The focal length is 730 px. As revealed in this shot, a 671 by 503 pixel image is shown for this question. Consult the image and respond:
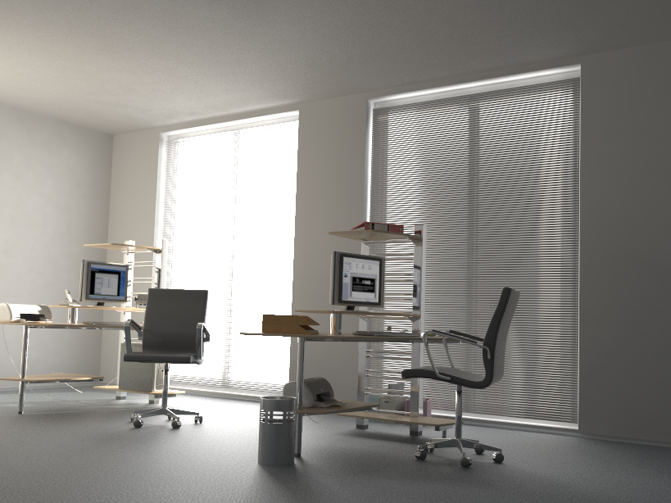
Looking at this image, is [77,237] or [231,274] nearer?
[231,274]

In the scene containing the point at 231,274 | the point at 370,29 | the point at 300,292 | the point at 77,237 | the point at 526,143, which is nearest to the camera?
the point at 370,29

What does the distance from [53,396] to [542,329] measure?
15.5ft

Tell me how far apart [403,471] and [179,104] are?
4.88 m

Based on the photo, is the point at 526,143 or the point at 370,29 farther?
the point at 526,143

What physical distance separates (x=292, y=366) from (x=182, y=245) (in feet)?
6.76

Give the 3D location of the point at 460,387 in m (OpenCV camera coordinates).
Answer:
(0.77, 0.84, 4.45)

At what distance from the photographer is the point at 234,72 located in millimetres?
6489

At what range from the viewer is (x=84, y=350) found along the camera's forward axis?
333 inches

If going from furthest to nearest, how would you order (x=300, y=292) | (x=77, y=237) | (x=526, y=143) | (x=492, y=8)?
(x=77, y=237)
(x=300, y=292)
(x=526, y=143)
(x=492, y=8)

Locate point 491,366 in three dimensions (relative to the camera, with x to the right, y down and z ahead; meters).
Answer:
(0.91, 0.67, 4.18)

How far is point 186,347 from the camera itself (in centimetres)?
581

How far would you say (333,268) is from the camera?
506 centimetres

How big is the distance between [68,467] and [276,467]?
110cm

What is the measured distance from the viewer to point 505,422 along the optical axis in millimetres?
5808

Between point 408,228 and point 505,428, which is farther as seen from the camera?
point 408,228

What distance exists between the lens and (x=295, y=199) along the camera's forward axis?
7.48 metres

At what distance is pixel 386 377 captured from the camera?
552cm

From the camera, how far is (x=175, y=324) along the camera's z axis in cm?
583

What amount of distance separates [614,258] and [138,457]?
3667 mm

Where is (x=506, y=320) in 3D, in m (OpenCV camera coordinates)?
(1.05, 0.42, 4.40)

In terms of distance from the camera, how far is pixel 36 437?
4812 mm

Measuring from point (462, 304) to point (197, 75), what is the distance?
123 inches
